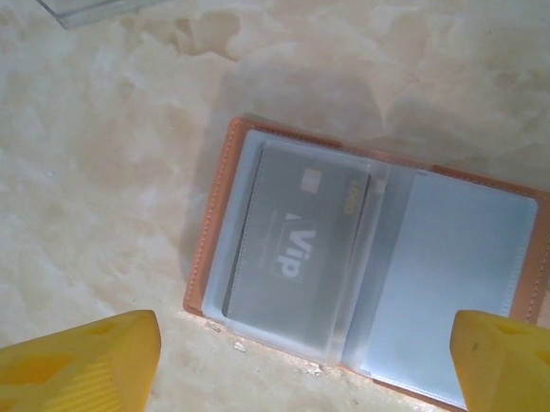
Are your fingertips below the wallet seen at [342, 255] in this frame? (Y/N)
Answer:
Y.
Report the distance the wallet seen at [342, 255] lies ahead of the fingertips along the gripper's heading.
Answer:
7.2 cm.
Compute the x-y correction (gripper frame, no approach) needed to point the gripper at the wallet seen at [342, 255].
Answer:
1.8 cm to the right, 3.0 cm down.
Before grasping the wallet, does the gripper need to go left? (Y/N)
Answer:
N.
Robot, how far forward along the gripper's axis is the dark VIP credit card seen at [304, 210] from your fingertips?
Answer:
8.5 cm.
